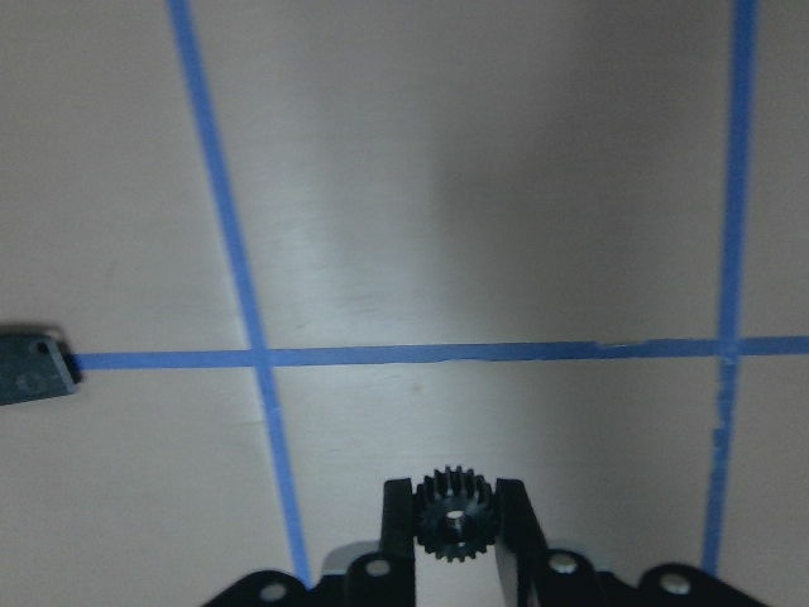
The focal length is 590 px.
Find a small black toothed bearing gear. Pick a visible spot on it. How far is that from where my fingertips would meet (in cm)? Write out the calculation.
Where the fingertips would meet: at (453, 516), depth ≈ 16.0 cm
Small black toothed bearing gear: at (456, 508), depth ≈ 14.2 cm
Forward = object depth − fingertip depth = 14.2 − 16.0 = -1.8 cm
Right of the fingertips ≈ -0.1 cm
Down from the fingertips ≈ -0.8 cm
Distance = √(forward² + right² + down²) = √((-1.8)² + (-0.1)² + (-0.8)²) = 2.0 cm
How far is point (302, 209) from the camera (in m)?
0.272
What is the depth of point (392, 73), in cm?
25.0
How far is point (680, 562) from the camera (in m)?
0.326
